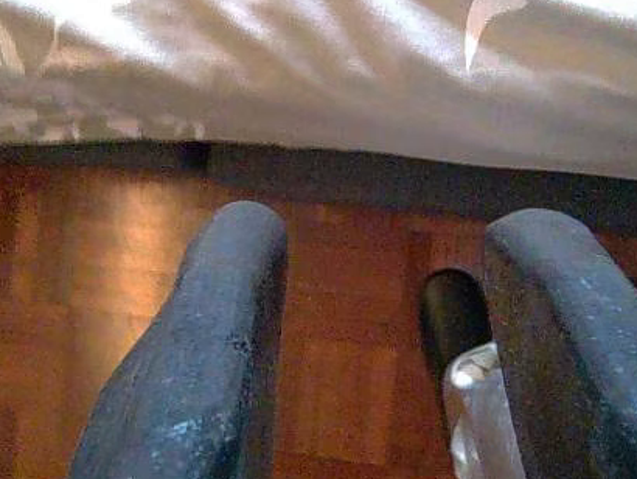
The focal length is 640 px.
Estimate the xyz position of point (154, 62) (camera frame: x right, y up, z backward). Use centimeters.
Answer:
(-6.8, 7.4, -26.3)

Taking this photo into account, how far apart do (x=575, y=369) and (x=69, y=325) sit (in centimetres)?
76.8

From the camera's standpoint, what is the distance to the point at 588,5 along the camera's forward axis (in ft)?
0.693

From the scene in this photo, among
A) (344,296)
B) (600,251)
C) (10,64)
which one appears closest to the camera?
(600,251)

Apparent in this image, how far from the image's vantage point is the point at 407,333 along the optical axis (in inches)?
27.56

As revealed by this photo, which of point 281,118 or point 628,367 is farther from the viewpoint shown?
point 281,118

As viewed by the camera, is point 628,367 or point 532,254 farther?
point 532,254

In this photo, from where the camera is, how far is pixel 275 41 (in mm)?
246

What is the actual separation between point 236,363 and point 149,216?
692 millimetres

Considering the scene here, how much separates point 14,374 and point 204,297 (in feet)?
2.629

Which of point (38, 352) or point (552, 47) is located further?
point (38, 352)

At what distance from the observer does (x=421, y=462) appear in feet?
2.315

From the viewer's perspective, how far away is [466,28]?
0.224m

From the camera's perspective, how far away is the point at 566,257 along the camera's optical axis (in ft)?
0.264

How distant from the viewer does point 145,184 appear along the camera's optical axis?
73.3 centimetres

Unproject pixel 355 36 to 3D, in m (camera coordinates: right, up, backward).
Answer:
(0.014, 0.077, -0.236)

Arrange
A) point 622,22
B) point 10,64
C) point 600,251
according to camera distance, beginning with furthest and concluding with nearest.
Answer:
point 10,64 → point 622,22 → point 600,251

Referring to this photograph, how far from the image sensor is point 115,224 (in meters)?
0.742

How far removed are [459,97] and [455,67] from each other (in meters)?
0.012

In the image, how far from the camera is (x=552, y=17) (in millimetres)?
215

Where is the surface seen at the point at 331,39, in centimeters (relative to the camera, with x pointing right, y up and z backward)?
(0.5, 7.7, -23.9)

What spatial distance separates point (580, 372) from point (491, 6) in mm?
185

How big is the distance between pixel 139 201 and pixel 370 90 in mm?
538
